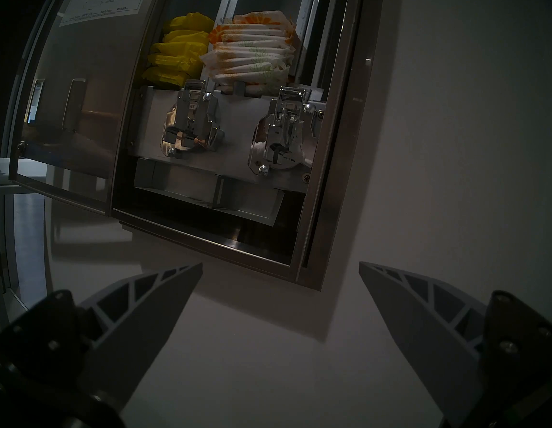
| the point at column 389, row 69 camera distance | 25.2 centimetres |
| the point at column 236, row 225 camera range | 27.8 centimetres |
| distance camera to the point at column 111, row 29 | 29.8 centimetres |
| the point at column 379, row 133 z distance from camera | 26.4 centimetres |
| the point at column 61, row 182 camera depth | 42.5 centimetres |
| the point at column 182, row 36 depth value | 28.3 centimetres |
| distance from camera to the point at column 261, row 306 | 32.5 centimetres |
